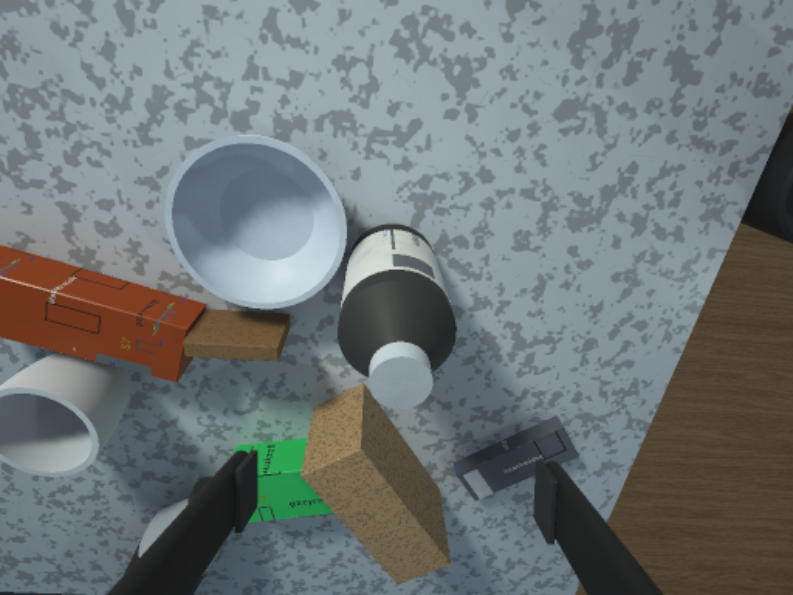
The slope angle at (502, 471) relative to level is 0°.
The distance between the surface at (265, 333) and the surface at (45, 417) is 19.4 centimeters.
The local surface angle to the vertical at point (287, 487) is 90°.
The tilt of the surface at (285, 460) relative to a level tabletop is 90°.
